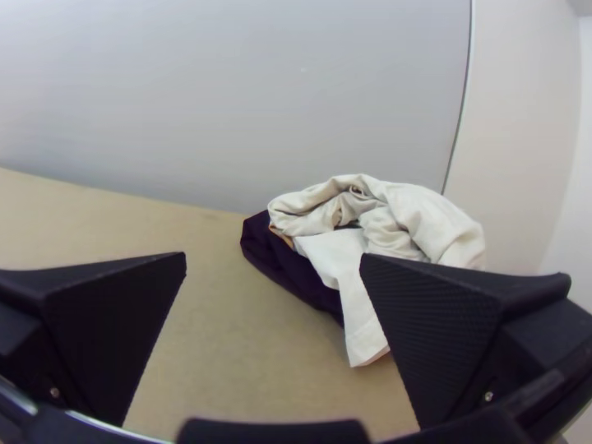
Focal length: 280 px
Query: Which is farther out, pixel column 349, row 185 or pixel column 231, row 259?
Result: pixel column 231, row 259
Query: Of pixel column 363, row 372 and pixel column 79, row 313, which sits deeper in the scene?
Result: pixel column 363, row 372
Query: Which is the far one, pixel column 221, row 416 or pixel column 368, row 239?
Result: pixel column 368, row 239
Query: What's the distance from my viewpoint to pixel column 91, row 93?
Result: about 448 mm
Query: What is the distance between pixel column 79, row 313 and pixel column 91, row 93, measured point to point?
Result: about 636 mm
